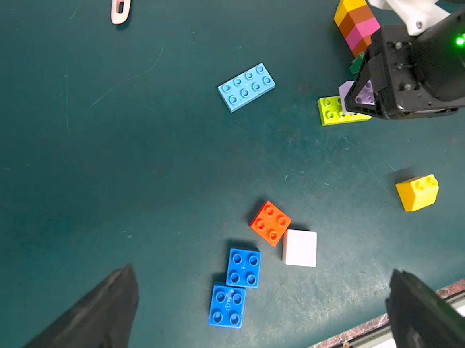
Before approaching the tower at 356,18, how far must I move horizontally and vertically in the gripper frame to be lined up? Go 11.6 centimeters to the right and 6.3 centimeters up.
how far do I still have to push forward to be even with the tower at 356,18 About 29.6 centimeters along the axis.
